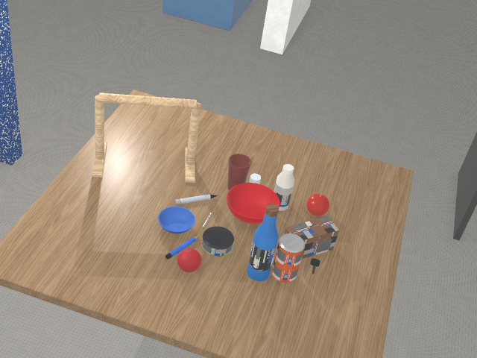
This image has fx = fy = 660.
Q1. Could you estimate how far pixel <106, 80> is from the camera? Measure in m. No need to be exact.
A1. 3.9

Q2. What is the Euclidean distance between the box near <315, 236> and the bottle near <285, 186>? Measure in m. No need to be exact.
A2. 0.2

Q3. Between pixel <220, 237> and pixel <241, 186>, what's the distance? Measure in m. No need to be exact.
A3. 0.2

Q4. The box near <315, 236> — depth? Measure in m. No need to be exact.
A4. 1.7

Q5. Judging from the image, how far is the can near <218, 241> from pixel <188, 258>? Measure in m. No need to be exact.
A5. 0.1

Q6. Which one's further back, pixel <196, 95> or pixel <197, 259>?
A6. pixel <196, 95>

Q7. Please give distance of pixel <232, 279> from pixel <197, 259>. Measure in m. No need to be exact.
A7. 0.1

